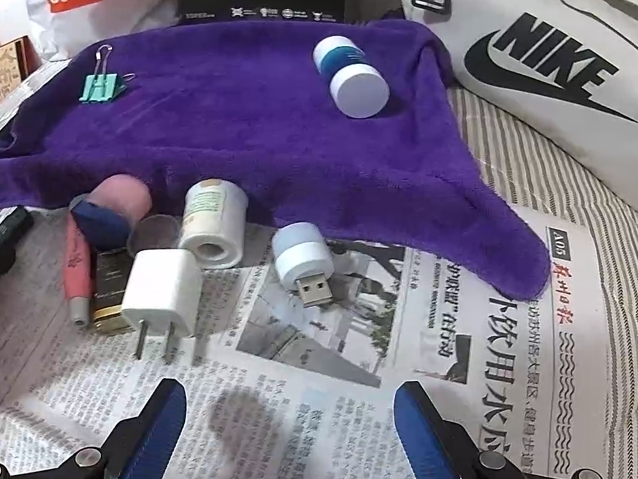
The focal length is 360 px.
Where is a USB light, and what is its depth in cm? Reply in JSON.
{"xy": [304, 258], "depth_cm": 14.6}
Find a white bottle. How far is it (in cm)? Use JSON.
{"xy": [213, 222], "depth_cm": 14.7}
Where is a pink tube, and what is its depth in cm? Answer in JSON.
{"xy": [75, 260], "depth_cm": 15.9}
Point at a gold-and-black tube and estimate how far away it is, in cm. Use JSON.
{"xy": [108, 286], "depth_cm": 15.3}
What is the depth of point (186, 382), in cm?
13.9
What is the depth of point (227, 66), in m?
0.271
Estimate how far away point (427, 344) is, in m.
0.143
